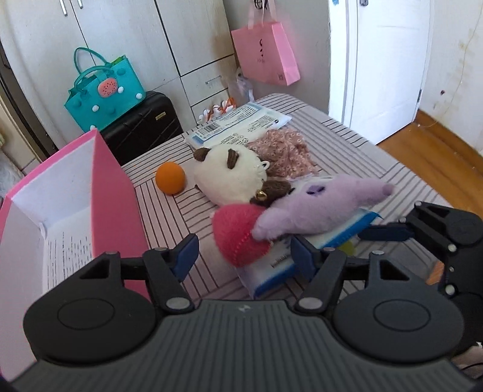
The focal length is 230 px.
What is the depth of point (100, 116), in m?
0.716
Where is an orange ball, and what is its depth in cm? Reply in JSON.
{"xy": [170, 175], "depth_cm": 27.4}
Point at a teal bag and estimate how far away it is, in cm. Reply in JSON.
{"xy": [101, 97], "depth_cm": 67.5}
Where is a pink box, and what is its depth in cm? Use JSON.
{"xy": [74, 210], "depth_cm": 28.5}
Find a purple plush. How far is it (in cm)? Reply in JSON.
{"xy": [322, 206], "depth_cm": 15.4}
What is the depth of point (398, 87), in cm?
92.0
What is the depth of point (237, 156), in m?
0.214
